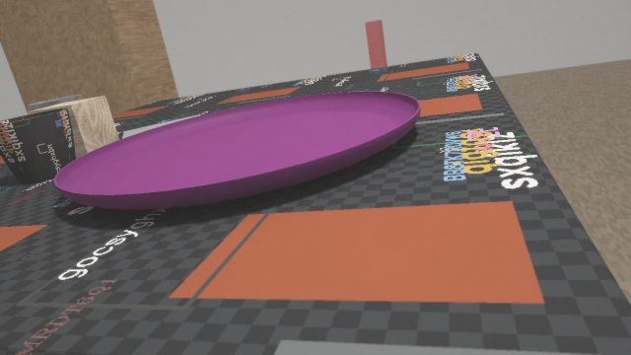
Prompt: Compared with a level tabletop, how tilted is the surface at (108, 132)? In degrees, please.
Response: 90°.

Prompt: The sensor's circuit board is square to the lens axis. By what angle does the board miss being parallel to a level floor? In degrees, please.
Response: 72°.

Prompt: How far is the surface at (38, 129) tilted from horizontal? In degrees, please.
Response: 83°.

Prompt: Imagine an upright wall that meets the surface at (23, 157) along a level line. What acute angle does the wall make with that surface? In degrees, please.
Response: 11°.

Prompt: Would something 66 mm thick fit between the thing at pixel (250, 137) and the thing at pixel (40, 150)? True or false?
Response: False.

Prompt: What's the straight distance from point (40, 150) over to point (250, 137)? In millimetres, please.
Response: 182 mm.

